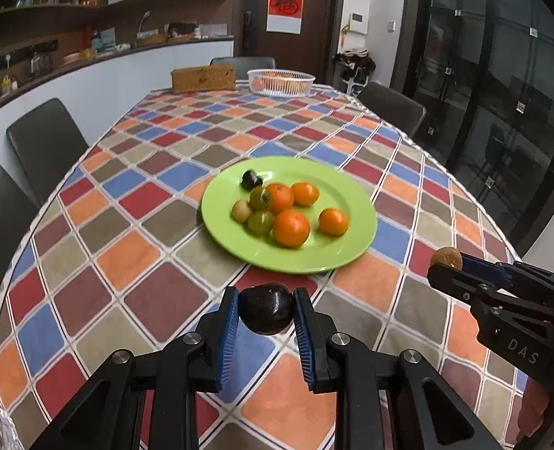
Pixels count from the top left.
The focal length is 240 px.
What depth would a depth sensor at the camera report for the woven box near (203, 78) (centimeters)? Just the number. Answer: 77
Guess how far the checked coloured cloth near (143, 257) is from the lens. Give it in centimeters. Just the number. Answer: 23
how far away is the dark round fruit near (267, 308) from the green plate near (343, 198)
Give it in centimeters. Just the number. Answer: 25
